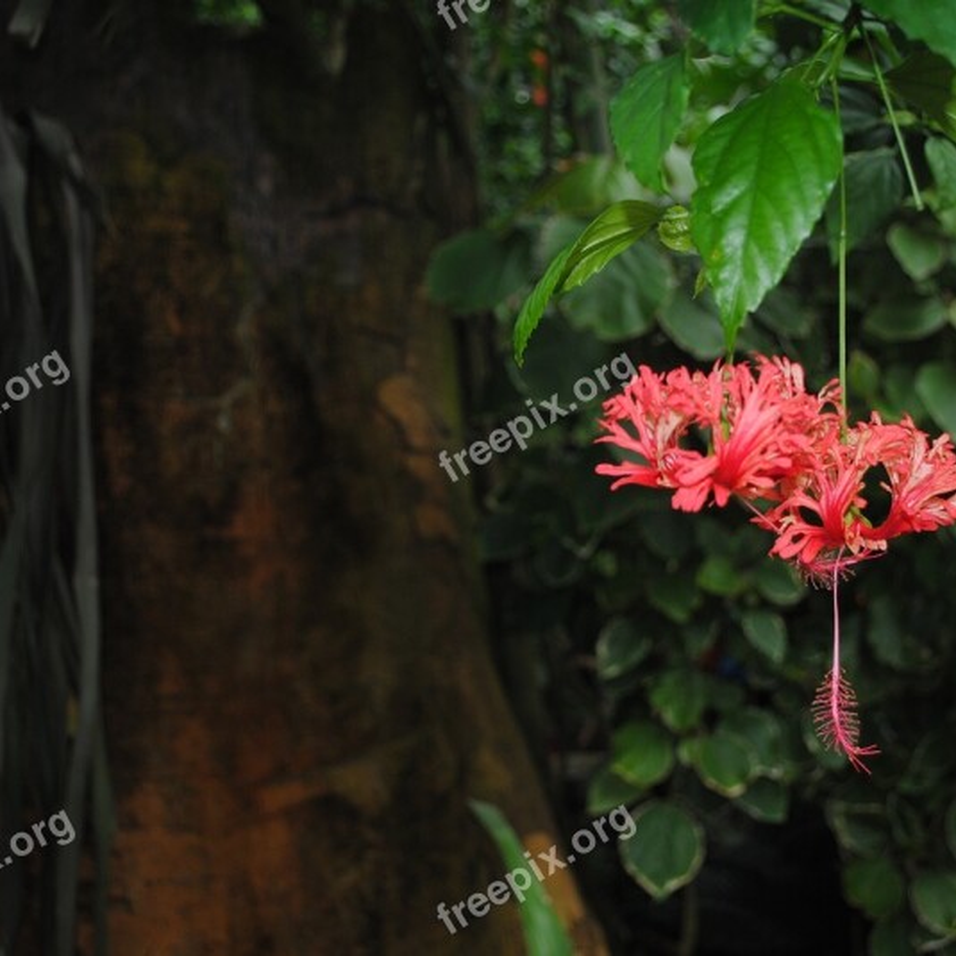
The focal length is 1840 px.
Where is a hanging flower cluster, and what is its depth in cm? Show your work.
Pixel: (787, 476)
Opposite edges: (640, 372), (887, 547)
Size in pixels = sqrt((887 - 640)^2 + (547 - 372)^2) = 303 px
True size ≈ 5.8 cm
Depth = focal length * true size / size in pixels = 1840 * 5.8 / 303 = 35.2 cm
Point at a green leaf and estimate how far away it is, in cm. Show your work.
Pixel: (762, 192)
Opposite edges: (726, 345), (797, 84)
Size in pixels = sqrt((797 - 726)^2 + (345 - 84)^2) = 270 px
True size ≈ 5.2 cm
Depth = focal length * true size / size in pixels = 1840 * 5.2 / 270 = 35.4 cm
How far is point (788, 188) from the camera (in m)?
0.350
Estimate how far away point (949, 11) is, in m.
0.357
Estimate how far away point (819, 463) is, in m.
0.348
